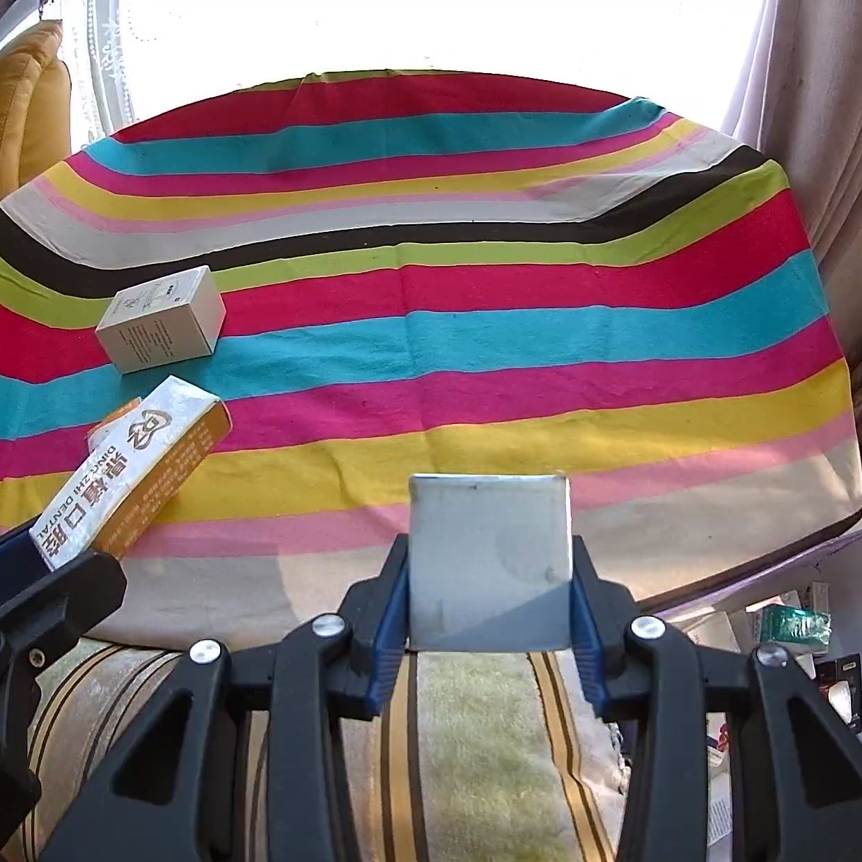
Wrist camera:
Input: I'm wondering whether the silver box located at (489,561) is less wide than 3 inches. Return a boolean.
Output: True
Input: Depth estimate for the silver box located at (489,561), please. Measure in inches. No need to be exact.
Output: From where the picture was taken, the silver box located at (489,561) is about 4 inches away.
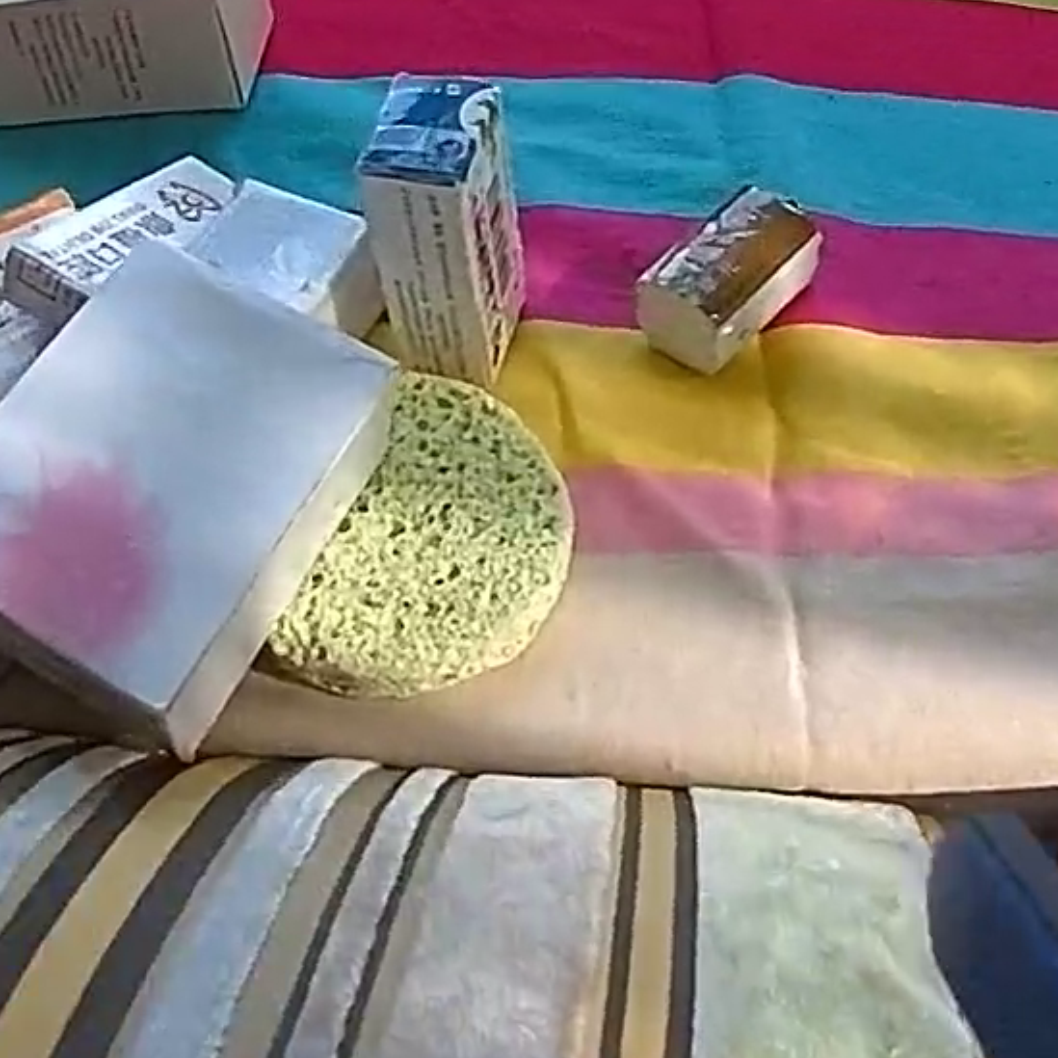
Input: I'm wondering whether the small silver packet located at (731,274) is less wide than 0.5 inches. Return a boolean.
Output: False
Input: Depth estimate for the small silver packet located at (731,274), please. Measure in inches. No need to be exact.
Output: From where the picture was taken, the small silver packet located at (731,274) is about 11 inches away.
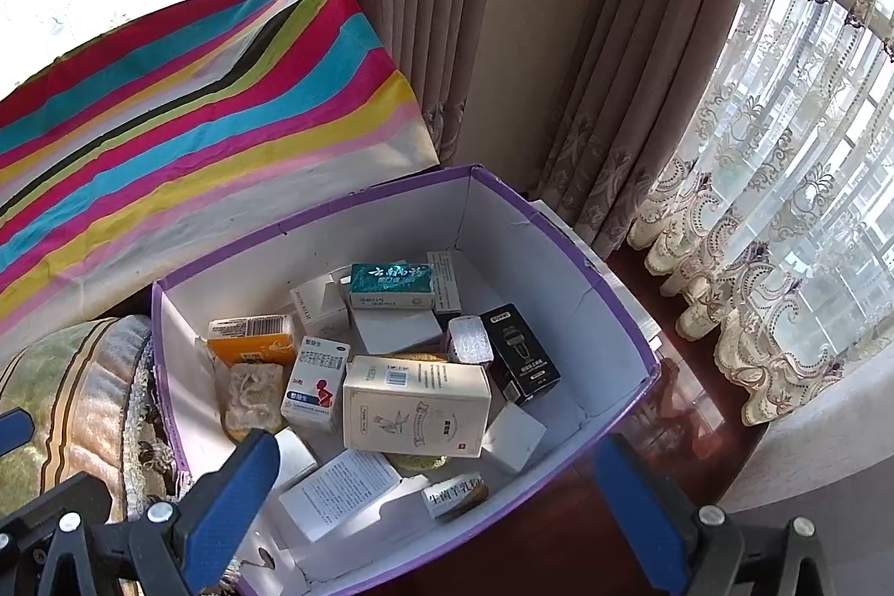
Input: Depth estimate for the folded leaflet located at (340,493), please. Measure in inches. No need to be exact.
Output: From where the picture was taken, the folded leaflet located at (340,493) is about 10 inches away.
